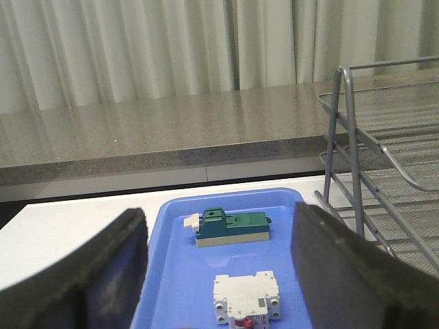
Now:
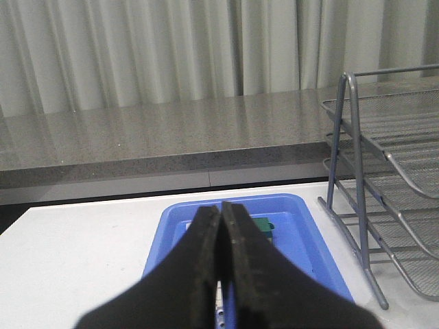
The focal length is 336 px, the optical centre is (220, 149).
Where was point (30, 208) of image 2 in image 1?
[27, 205]
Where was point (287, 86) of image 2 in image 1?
[284, 80]
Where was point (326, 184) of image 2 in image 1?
[323, 177]
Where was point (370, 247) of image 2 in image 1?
[366, 239]
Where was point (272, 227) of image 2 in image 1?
[269, 221]
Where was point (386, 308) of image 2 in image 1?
hidden
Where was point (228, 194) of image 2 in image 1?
[225, 189]
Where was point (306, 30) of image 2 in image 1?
[303, 23]
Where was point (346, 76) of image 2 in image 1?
[341, 69]
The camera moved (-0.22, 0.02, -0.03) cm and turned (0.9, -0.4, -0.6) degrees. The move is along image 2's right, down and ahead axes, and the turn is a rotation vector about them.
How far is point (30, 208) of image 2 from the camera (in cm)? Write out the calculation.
In image 1: (27, 205)
Lens distortion: small
Without the rotation = (27, 205) rotated by (-0.9, 0.4, 0.6) degrees = (29, 208)
Shift in x = 29 − 30 = -1 px, too small to triangulate
Estimated depth ≈ 76.1 cm
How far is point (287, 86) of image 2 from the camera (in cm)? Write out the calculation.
In image 1: (284, 80)
Lens distortion: small
Without the rotation = (284, 80) rotated by (-0.9, 0.4, 0.6) degrees = (287, 86)
Shift in x = 287 − 287 = 0 px, too small to triangulate
Estimated depth ≈ 125.9 cm
